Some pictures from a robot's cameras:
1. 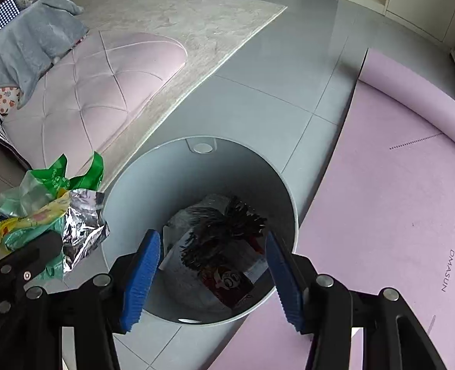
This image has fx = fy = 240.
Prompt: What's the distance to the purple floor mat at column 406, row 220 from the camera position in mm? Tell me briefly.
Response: Roughly 486 millimetres.

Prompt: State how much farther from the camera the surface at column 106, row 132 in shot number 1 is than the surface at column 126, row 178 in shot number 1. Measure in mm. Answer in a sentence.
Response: It's 326 millimetres farther away.

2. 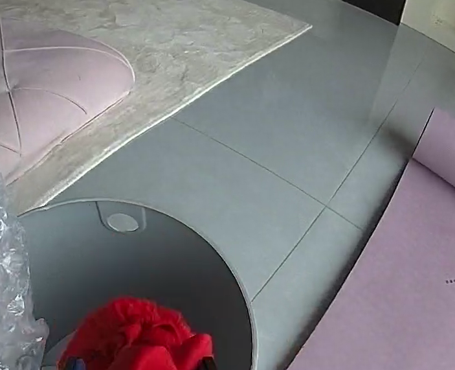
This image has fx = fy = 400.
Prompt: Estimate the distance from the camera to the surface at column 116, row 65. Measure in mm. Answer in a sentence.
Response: That's 805 millimetres.

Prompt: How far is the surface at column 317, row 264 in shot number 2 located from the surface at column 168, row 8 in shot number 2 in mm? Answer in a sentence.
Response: The distance is about 988 millimetres.

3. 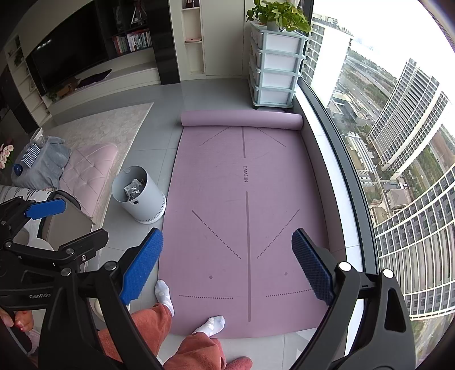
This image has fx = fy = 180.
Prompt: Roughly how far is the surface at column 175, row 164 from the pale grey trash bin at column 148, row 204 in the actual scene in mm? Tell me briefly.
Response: Best guess: 421 millimetres.

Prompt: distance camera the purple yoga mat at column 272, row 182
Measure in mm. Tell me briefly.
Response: Roughly 1100 millimetres from the viewpoint.

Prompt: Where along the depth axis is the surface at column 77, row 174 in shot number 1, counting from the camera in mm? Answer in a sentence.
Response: That's 577 millimetres.

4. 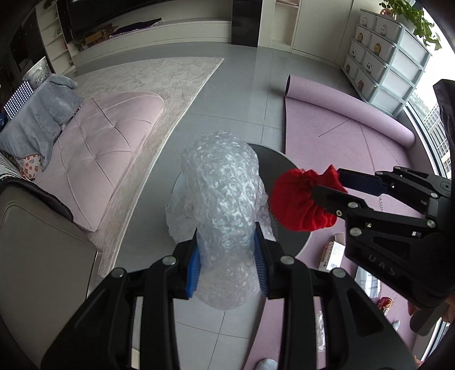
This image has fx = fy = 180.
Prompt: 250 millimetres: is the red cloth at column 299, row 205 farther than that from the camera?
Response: No

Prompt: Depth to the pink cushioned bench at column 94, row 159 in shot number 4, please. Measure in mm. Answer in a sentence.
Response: The depth is 498 millimetres.

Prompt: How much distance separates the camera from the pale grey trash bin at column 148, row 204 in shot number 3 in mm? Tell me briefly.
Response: Roughly 827 millimetres.

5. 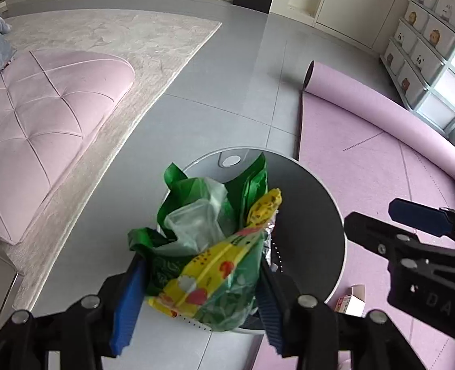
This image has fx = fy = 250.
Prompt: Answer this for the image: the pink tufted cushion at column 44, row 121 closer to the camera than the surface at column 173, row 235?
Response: No

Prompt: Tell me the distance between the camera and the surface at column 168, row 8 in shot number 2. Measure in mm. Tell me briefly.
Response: Roughly 1226 millimetres.

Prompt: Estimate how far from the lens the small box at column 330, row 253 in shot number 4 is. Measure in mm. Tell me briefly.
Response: Looks like 419 millimetres.

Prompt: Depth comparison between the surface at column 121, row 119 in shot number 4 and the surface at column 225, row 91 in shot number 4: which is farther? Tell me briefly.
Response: Farther: the surface at column 225, row 91 in shot number 4

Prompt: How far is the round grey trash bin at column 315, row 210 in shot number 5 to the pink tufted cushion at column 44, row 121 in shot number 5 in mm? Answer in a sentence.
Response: That's roughly 640 millimetres.

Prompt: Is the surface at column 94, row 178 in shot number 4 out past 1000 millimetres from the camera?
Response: No

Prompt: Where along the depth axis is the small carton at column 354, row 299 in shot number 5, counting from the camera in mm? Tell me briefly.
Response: About 463 millimetres from the camera.

